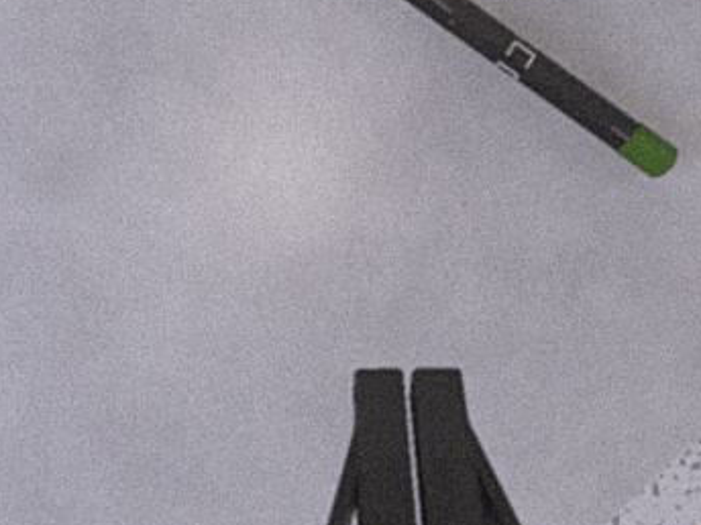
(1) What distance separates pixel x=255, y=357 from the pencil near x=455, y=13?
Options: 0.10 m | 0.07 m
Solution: 0.10 m
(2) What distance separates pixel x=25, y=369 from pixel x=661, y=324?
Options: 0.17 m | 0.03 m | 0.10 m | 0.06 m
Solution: 0.17 m
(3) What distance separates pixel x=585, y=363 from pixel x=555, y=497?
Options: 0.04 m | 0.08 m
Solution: 0.04 m
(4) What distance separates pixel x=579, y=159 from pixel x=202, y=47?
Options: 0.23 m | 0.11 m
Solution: 0.11 m
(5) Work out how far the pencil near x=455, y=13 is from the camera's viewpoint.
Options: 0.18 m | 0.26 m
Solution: 0.18 m
